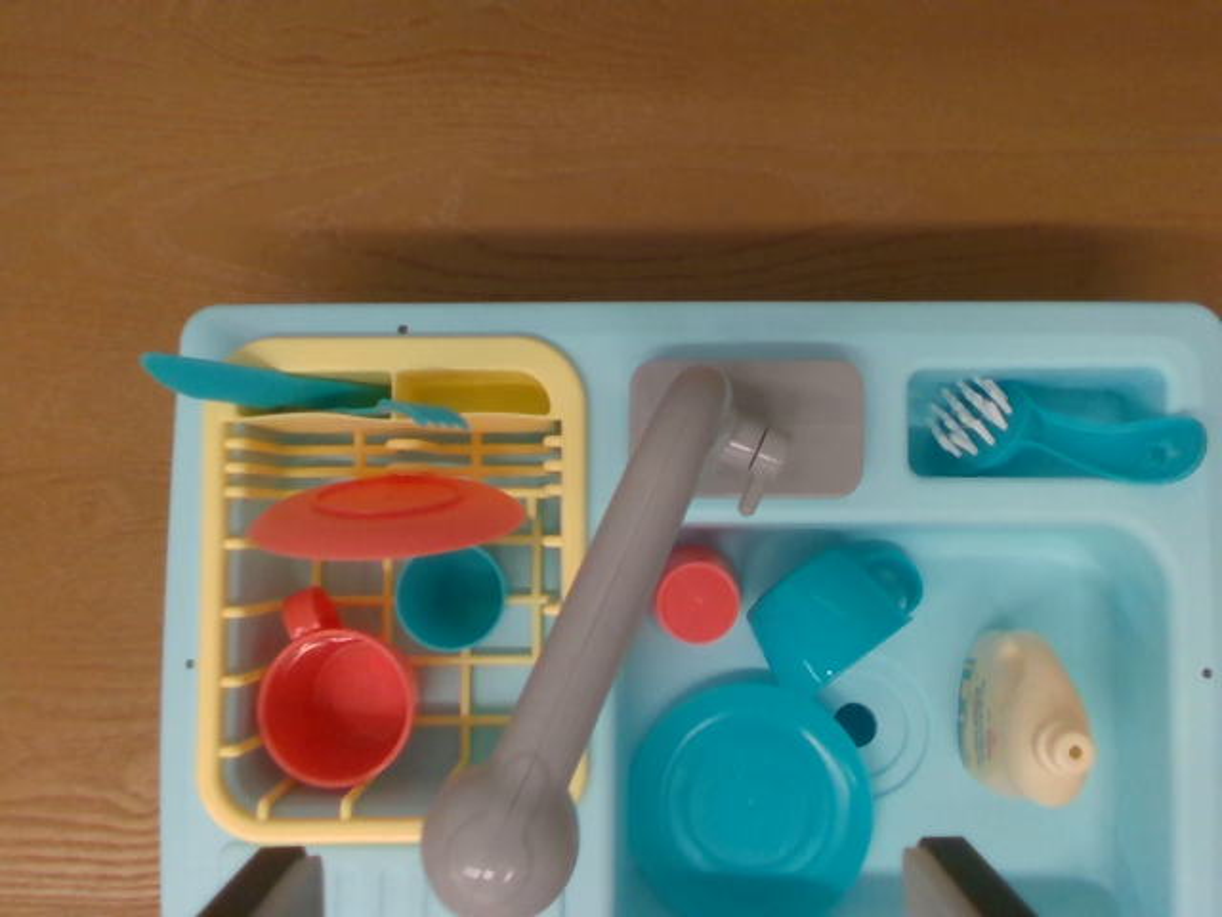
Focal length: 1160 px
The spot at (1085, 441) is 9.0 centimeters above the table.
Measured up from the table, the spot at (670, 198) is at 0.0 centimeters.
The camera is 52.6 centimeters above the table.
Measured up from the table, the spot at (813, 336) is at 10.1 centimeters.
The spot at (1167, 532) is 9.5 centimeters above the table.
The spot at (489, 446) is 6.5 centimeters above the table.
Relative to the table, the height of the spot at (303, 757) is 8.5 centimeters.
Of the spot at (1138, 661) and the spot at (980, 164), the spot at (1138, 661) is higher.
